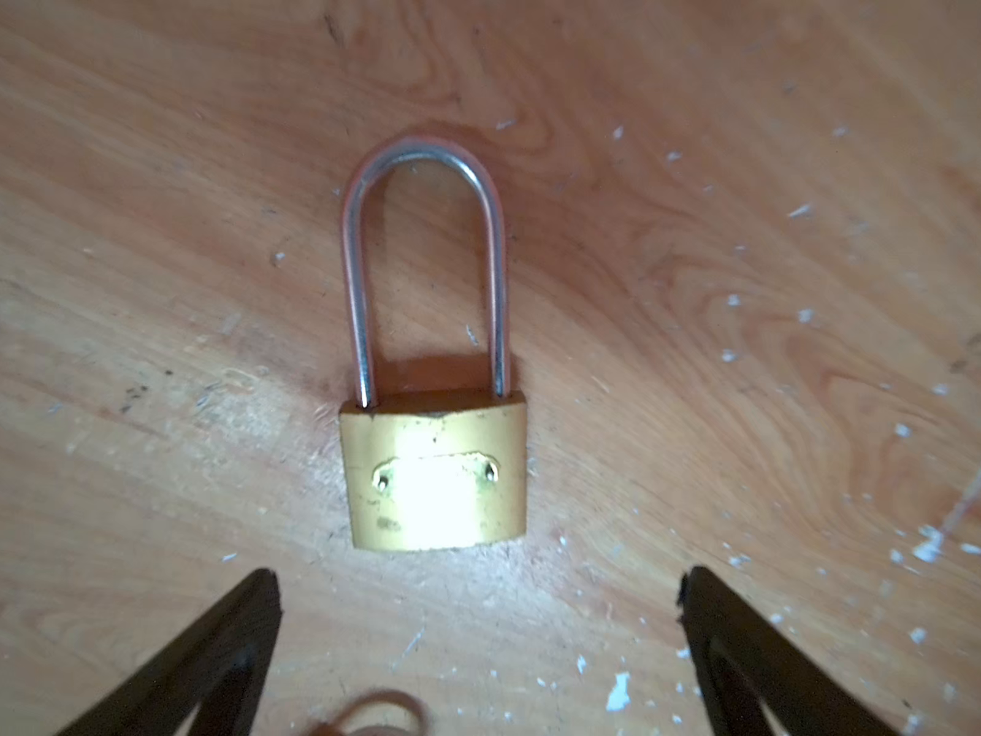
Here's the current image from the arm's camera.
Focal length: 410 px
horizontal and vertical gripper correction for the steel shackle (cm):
2 left / 8 up
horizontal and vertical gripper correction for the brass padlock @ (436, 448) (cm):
1 left / 1 up
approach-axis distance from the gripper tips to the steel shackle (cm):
6
